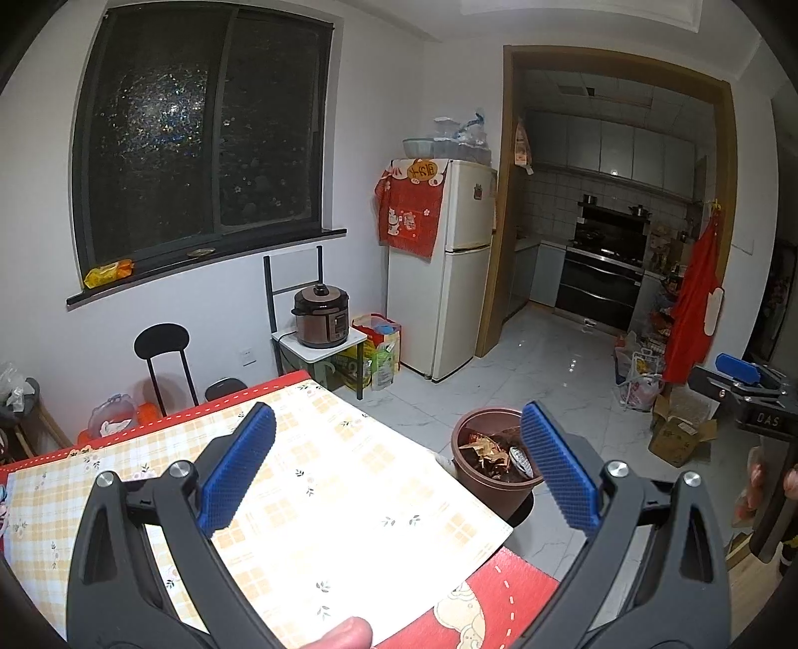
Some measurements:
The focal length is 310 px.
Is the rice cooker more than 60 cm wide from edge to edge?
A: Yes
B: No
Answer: B: No
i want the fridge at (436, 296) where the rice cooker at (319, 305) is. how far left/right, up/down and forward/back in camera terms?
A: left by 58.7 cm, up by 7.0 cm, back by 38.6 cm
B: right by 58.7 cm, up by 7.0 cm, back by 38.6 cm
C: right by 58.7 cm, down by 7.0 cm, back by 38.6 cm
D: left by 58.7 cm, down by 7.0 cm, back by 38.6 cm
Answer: D: left by 58.7 cm, down by 7.0 cm, back by 38.6 cm
